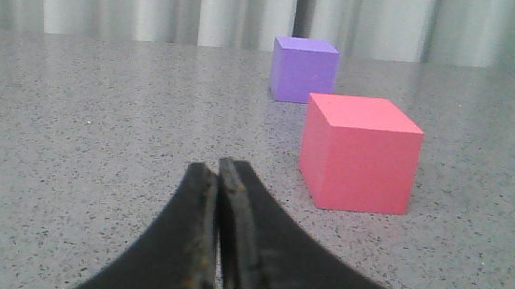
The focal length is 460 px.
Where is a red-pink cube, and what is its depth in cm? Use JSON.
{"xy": [360, 145], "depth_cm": 29.1}
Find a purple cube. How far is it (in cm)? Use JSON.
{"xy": [304, 62], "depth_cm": 48.4}
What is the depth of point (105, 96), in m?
0.464
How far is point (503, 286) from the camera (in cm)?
25.0
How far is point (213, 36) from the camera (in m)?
0.710
